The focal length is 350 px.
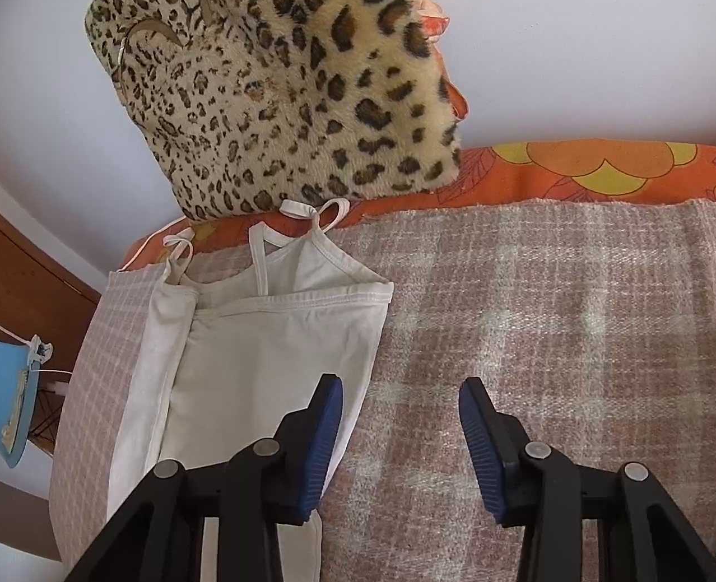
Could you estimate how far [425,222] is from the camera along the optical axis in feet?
0.69

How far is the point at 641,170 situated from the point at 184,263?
438mm

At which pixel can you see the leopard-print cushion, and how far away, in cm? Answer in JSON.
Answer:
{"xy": [280, 60], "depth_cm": 20.4}

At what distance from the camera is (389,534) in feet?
0.41

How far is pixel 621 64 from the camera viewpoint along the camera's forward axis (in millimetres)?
166

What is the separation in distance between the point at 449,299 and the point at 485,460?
0.337 ft

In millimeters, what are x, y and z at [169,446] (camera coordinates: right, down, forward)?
(-149, 118, 219)

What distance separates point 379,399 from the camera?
0.16m

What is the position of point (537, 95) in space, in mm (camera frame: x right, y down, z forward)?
(145, -166, 226)

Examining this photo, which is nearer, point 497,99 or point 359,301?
point 359,301

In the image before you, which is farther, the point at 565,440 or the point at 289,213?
the point at 289,213

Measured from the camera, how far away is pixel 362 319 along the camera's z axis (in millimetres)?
188

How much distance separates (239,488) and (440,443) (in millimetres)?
98

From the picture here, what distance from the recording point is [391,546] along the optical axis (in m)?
0.12

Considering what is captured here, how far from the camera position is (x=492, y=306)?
6.15 inches

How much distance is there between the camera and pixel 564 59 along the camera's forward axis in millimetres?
189

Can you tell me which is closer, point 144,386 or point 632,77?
point 632,77

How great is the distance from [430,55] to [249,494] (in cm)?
22.3
